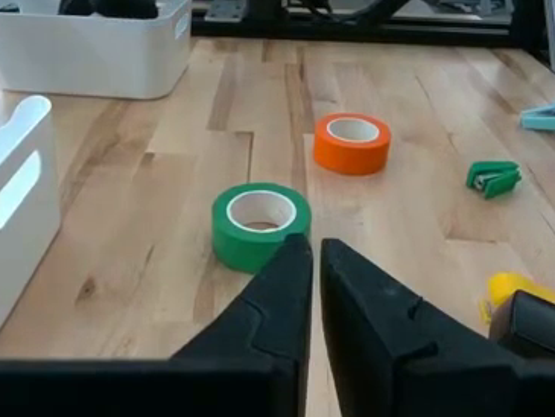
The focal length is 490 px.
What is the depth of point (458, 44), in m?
0.69
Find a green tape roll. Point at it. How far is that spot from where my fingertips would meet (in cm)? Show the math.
Where the fingertips would meet: pixel (316, 258), depth ~ 11.0 cm
Green tape roll: pixel (260, 210), depth ~ 32.1 cm
Forward = object depth - fingertip depth = 32.1 - 11.0 = 21.1 cm
Right of the fingertips ~ -1.6 cm
Down from the fingertips ~ 0.6 cm
Straight-line distance = sqrt(forward**2 + right**2 + down**2) = sqrt(21.1**2 + (-1.6)**2 + 0.6**2) = 21.2 cm
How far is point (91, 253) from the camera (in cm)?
29.9
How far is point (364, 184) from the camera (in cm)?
37.8
